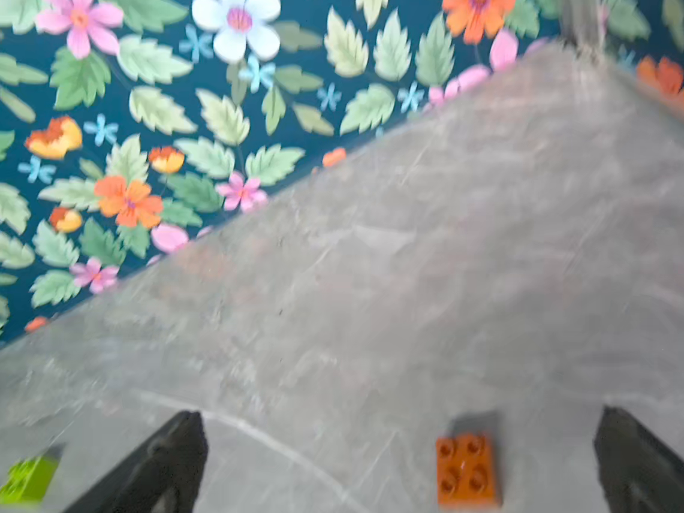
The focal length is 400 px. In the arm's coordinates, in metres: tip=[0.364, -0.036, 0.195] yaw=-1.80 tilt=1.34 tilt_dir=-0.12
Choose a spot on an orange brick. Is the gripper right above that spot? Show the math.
Orange brick: at (464, 459)
Going straight down, the gripper lands: below the image
Gap right in the image: about -0.029 m
Gap up in the image: about 0.048 m
Image right, in the arm's axes = (cos(yaw), sin(yaw)) = (cos(-1.80), sin(-1.80)) = (-0.227, -0.974)
Image up, in the arm's axes = (-sin(yaw), cos(yaw)) = (0.974, -0.227)
Move = gap right * image right + gap up * image up = -0.029 * (-0.227, -0.974) + 0.048 * (0.974, -0.227) = (0.053, 0.017) m
Target = tip + move = (0.364, -0.036) + (0.053, 0.017) = (0.417, -0.019) m
Distance to move = sqrt(0.053^2 + 0.017^2) = 0.056 m
Lined up (within 0.02 m)? 0.056 >= 0.02, so no
